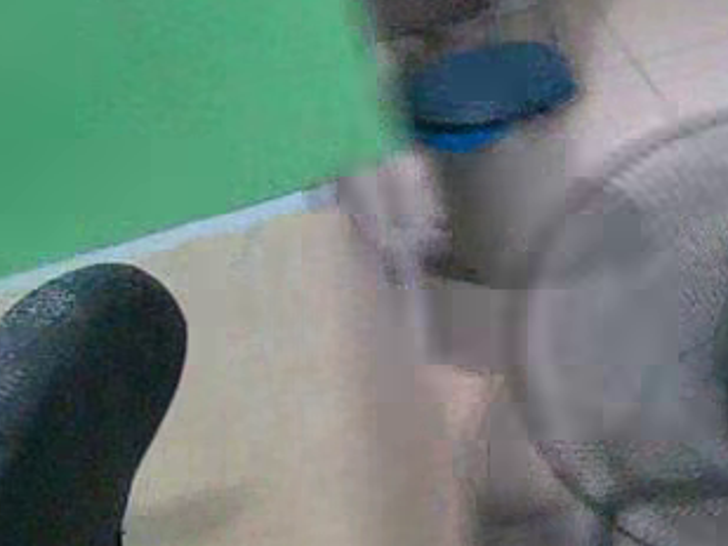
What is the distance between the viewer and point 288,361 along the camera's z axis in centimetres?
32.3

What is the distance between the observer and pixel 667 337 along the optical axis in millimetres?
709

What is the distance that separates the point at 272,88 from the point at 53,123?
0.085m

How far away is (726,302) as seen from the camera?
693 mm

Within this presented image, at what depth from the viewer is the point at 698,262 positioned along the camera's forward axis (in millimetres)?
690

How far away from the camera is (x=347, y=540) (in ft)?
0.875

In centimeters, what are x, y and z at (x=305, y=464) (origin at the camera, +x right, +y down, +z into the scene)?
(-1.7, 5.7, 28.7)

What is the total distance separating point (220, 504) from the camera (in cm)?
28.3

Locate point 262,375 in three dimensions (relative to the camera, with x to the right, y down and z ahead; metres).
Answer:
(-0.033, 0.034, 0.321)

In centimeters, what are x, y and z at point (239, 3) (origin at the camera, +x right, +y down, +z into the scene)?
(-4.5, -9.7, 34.6)

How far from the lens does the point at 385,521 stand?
292mm

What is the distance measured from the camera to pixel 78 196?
38.7cm

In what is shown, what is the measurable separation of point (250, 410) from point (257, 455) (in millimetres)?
20

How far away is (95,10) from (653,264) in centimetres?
47.7

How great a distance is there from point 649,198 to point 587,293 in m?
0.088

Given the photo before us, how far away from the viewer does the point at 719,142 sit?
63.9 centimetres

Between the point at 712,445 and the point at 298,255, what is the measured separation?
18.59 inches
